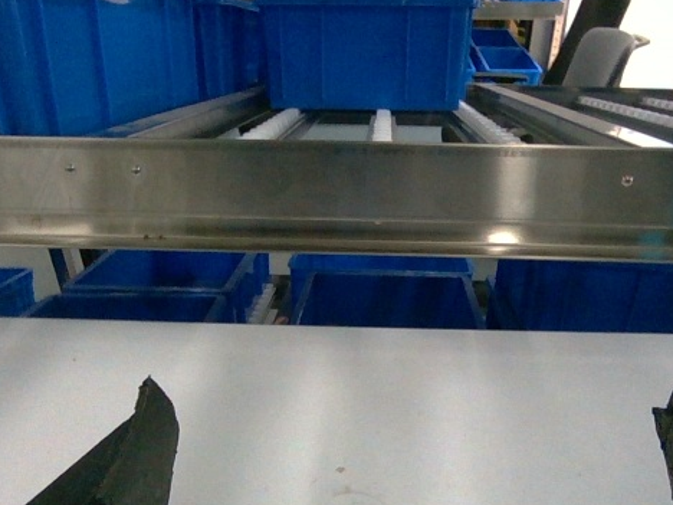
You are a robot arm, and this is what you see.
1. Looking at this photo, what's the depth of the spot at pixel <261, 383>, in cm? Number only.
49.7
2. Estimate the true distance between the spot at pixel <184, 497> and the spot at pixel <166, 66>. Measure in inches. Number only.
22.8
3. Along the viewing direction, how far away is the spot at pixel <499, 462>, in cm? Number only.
40.9
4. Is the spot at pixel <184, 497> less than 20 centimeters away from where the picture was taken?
no
